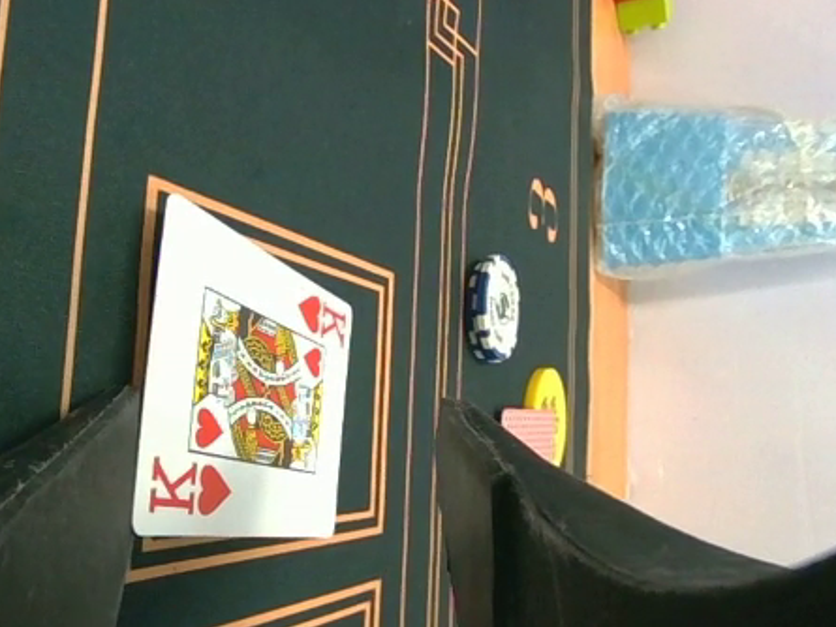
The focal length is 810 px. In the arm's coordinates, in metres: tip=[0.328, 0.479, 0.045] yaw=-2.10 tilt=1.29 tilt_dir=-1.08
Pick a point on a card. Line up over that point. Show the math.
Card: pixel (247, 367)
Where the gripper would land: (174, 410)
Offset right in the image ≈ 0.024 m
Offset up in the image ≈ 0.008 m
Image right, in the arm's axes = (cos(yaw), sin(yaw)) = (cos(-2.10), sin(-2.10)) = (-0.505, -0.863)
Image up, in the arm's axes = (-sin(yaw), cos(yaw)) = (0.863, -0.505)
Move = offset right × image right + offset up × image up = 0.024 × (-0.505, -0.863) + 0.008 × (0.863, -0.505) = (-0.005, -0.025) m
Goal = tip + move = (0.328, 0.479) + (-0.005, -0.025) = (0.323, 0.454) m
Distance to move = √((-0.005)² + (-0.025)²) = 0.025 m
Lined up already (within 0.02 m)? 0.025 ≥ 0.02, so no
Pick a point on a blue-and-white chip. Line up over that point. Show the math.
Blue-and-white chip: pixel (489, 286)
Where the gripper would land: (174, 410)
Offset right in the image ≈ 0.156 m
Offset up in the image ≈ 0.040 m
Image right, in the arm's axes = (cos(yaw), sin(yaw)) = (cos(-2.10), sin(-2.10)) = (-0.505, -0.863)
Image up, in the arm's axes = (-sin(yaw), cos(yaw)) = (0.863, -0.505)
Move = offset right × image right + offset up × image up = 0.156 × (-0.505, -0.863) + 0.040 × (0.863, -0.505) = (-0.044, -0.155) m
Goal = tip + move = (0.328, 0.479) + (-0.044, -0.155) = (0.284, 0.324) m
Distance to move = √((-0.044)² + (-0.155)²) = 0.161 m
Lined up already (within 0.02 m)? 0.161 ≥ 0.02, so no
